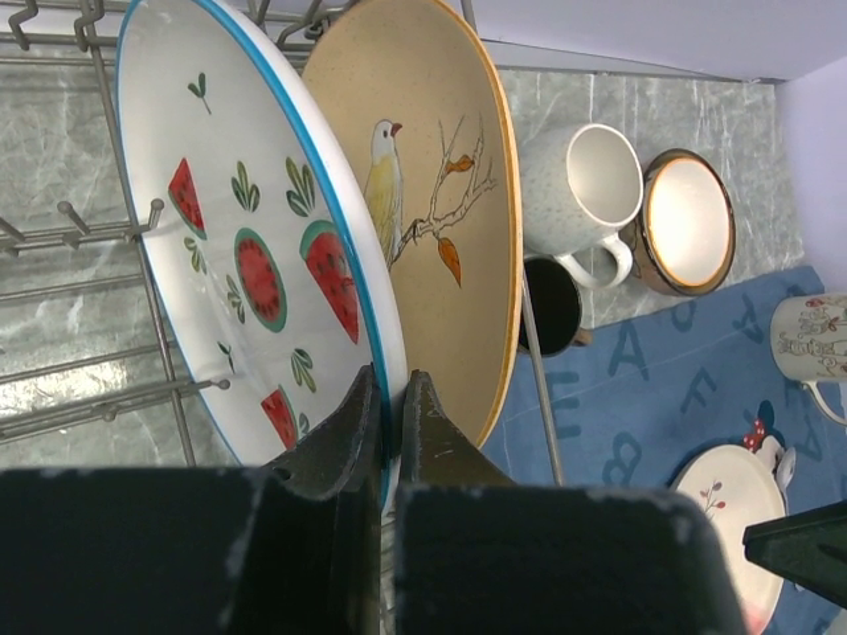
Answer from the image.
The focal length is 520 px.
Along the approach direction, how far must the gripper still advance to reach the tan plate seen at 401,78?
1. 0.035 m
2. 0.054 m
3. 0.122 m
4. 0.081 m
3.

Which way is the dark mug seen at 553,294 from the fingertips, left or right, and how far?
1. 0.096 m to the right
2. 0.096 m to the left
1.

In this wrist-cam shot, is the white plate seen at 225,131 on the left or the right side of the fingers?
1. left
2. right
1.

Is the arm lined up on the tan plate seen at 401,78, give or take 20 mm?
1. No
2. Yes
1.

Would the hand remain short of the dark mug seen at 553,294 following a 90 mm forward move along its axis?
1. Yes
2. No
1.

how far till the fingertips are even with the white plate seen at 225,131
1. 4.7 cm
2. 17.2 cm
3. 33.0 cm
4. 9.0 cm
4.

